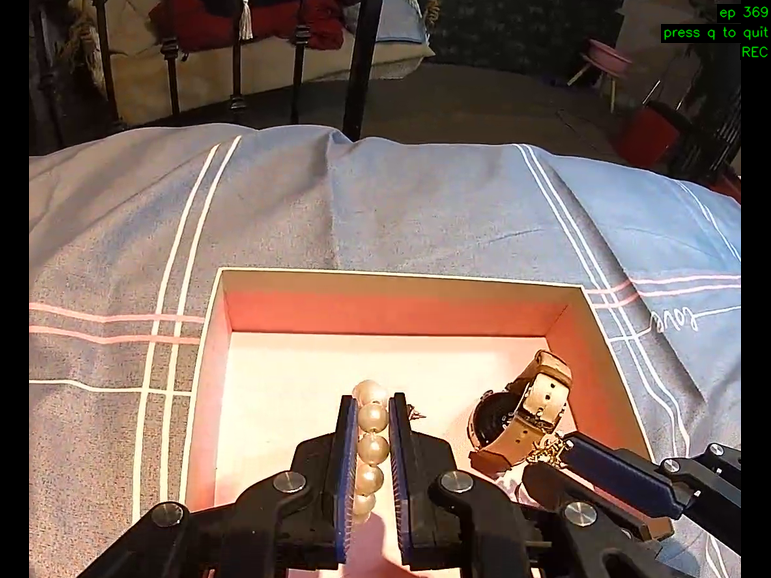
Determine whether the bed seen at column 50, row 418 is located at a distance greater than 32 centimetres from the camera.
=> no
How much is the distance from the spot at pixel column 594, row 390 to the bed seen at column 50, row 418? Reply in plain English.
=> It comes to 28.5 centimetres.
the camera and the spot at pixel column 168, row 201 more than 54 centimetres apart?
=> no
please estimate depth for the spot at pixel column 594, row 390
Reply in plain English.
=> Depth: 19.1 centimetres.
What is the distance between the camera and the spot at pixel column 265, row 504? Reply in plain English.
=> I'd say 6.8 centimetres.
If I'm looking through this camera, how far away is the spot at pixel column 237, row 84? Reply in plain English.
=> The depth is 59.5 centimetres.
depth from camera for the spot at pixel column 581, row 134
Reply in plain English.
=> That's 181.8 centimetres.
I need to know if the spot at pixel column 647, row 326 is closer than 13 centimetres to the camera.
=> no
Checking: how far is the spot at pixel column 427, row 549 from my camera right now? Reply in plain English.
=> 6.3 centimetres, roughly.
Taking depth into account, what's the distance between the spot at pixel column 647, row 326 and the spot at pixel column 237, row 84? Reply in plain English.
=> About 68.3 centimetres apart.
